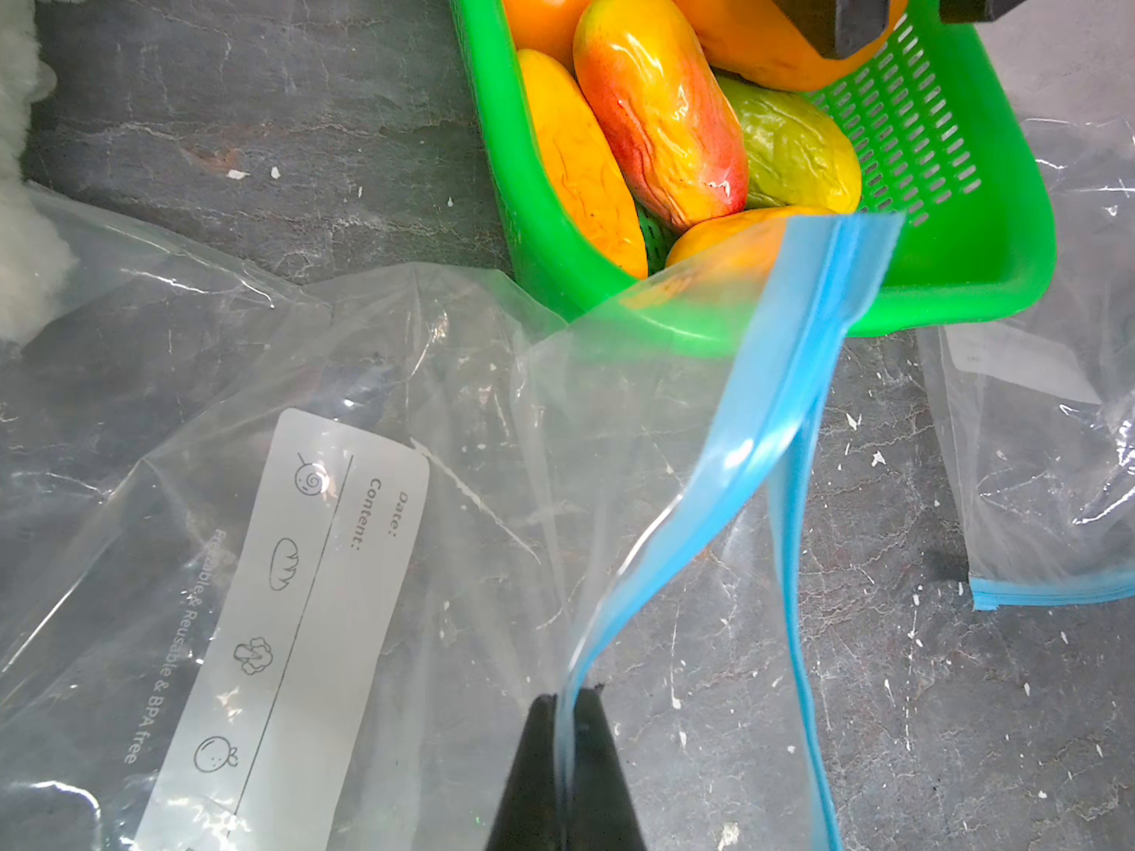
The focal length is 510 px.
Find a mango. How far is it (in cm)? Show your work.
Pixel: (666, 116)
Opposite edges: (605, 136), (715, 82)
Apparent size = sqrt((715 - 605)^2 + (136 - 82)^2) = 123 px
Actual size ≈ 4.9 cm
Depth = focal length * actual size / apparent size = 510 * 4.9 / 123 = 20.3 cm
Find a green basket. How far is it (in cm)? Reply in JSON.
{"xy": [920, 109], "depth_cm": 26.8}
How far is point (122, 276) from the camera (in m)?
0.188
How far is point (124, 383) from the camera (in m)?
0.180
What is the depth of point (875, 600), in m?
0.266
